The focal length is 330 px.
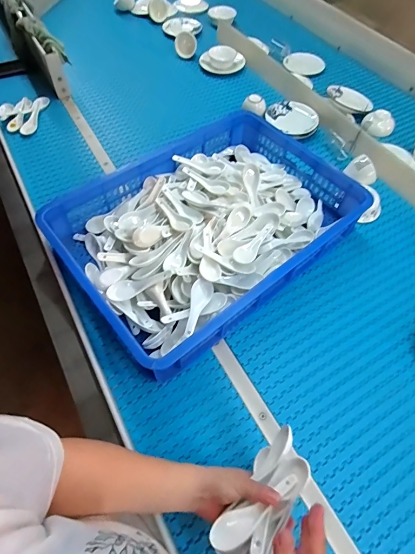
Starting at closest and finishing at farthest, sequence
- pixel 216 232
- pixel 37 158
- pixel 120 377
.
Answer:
pixel 120 377 < pixel 216 232 < pixel 37 158

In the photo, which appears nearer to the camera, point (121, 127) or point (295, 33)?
point (121, 127)

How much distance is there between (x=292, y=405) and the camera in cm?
57.1

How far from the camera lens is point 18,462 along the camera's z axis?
0.244 meters

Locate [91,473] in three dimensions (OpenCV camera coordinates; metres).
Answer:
(-0.140, 0.236, 0.397)

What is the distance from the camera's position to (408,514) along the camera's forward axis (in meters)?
0.494

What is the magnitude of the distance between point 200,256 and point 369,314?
0.363m

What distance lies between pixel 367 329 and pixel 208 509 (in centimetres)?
43.0

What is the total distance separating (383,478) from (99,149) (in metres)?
0.955

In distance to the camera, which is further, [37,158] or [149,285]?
[37,158]

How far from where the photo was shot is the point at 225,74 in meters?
1.131

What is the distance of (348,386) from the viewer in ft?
1.936

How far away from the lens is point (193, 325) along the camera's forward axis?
0.562m

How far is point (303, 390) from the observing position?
1.915 ft

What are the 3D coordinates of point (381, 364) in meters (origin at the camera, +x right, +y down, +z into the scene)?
(0.323, 0.163, 0.612)

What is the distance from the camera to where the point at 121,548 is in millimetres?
254

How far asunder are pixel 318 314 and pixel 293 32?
4.244 feet

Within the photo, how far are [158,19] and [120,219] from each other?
1063mm

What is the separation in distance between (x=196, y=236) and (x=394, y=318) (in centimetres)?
43.0

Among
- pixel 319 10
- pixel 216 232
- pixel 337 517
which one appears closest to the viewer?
pixel 337 517

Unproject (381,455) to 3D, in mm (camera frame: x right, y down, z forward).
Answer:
(284, 291, 536)

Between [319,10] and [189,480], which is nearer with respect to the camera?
[189,480]

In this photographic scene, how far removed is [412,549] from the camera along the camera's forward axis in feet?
1.548
